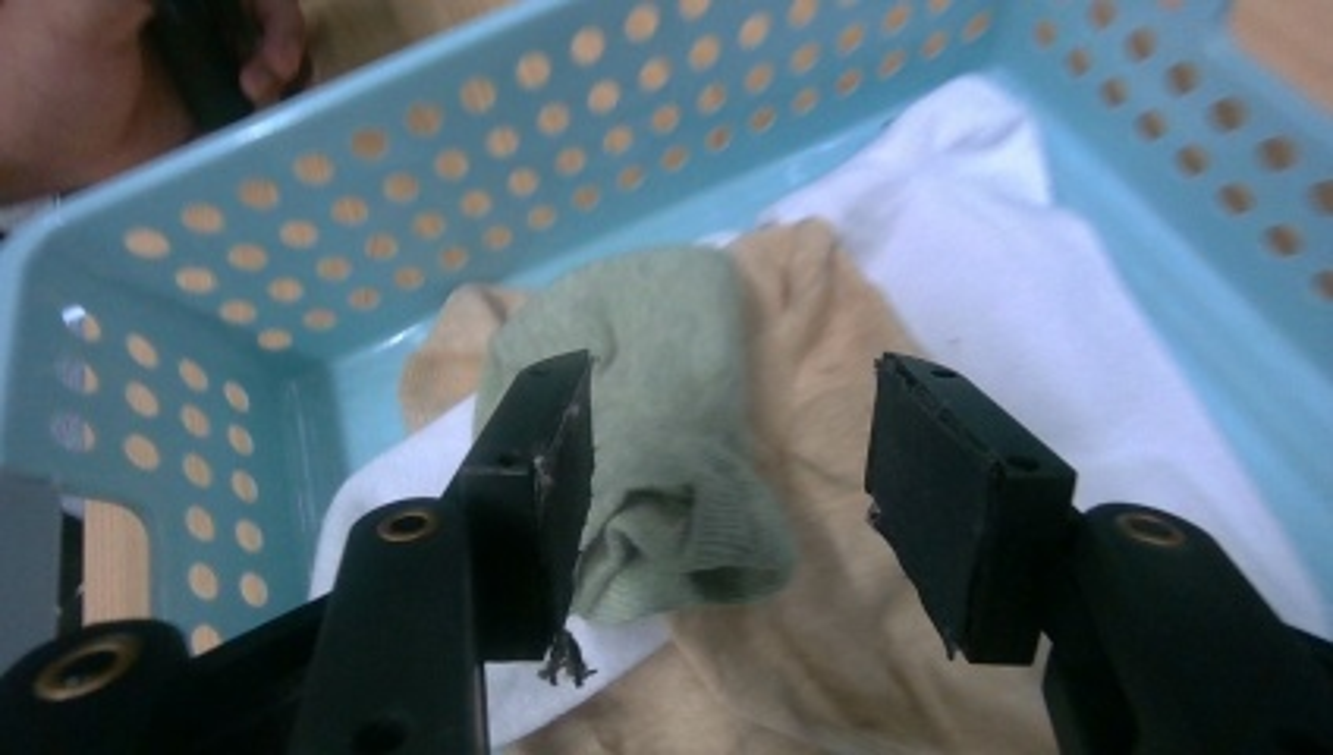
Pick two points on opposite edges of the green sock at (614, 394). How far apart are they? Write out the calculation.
Real size ≈ 8.1 cm
Edge pixels: (589, 264), (658, 613)
Apparent size = √((658 − 589)² + (613 − 264)²) = 356 px
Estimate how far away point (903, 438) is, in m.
0.09
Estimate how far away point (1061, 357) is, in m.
0.17
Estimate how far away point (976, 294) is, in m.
0.18
